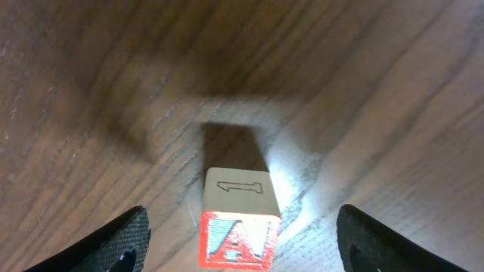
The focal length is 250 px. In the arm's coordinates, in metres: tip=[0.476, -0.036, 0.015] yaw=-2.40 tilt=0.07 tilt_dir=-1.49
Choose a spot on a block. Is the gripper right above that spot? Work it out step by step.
Block: at (240, 216)
Spot straight below the gripper: (239, 224)
Gap right in the image ≈ 0.000 m
Gap up in the image ≈ 0.008 m
Image right, in the arm's axes = (cos(yaw), sin(yaw)) = (cos(-2.40), sin(-2.40)) = (-0.737, -0.675)
Image up, in the arm's axes = (-sin(yaw), cos(yaw)) = (0.675, -0.737)
Move = gap right × image right + gap up × image up = 0.000 × (-0.737, -0.675) + 0.008 × (0.675, -0.737) = (0.005, -0.006) m
Goal = tip + move = (0.476, -0.036) + (0.005, -0.006) = (0.481, -0.042) m
Distance to move = √(0.005² + (-0.006)²) = 0.008 m
Lined up (within 0.02 m)? 0.008 < 0.02, so yes
